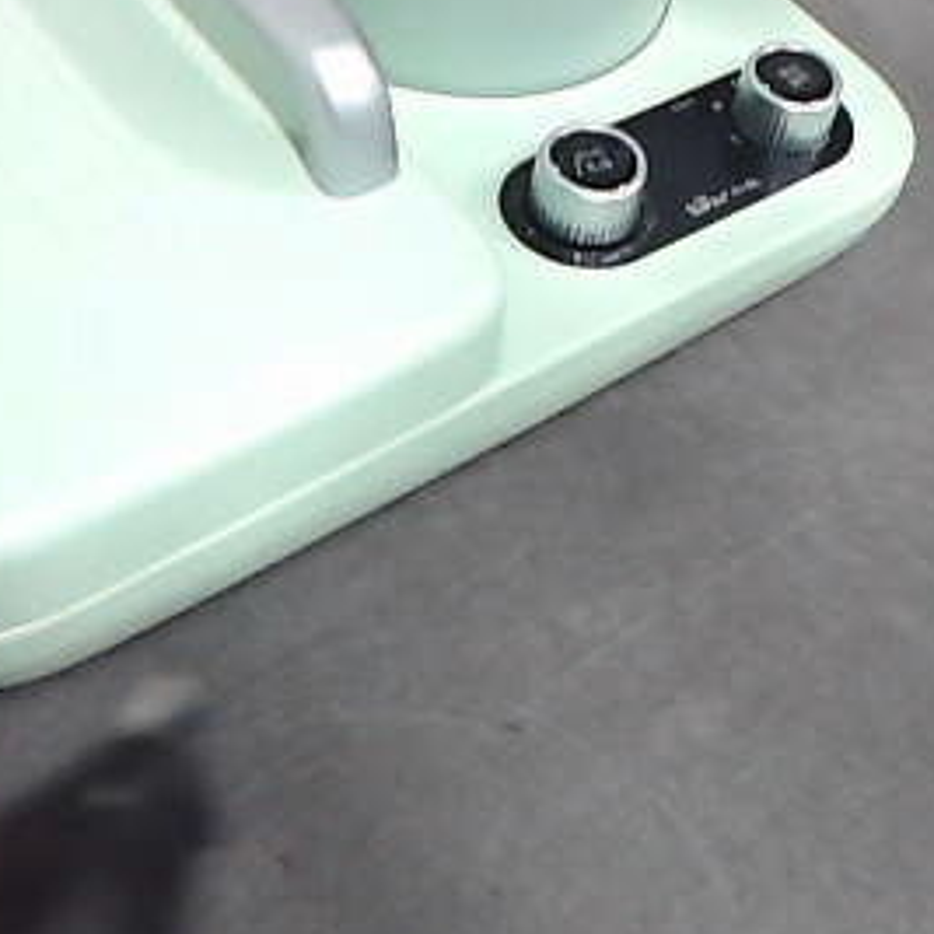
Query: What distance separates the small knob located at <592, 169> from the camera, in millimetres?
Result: Around 468 mm.
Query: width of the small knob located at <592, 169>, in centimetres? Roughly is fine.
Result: Around 3 cm.
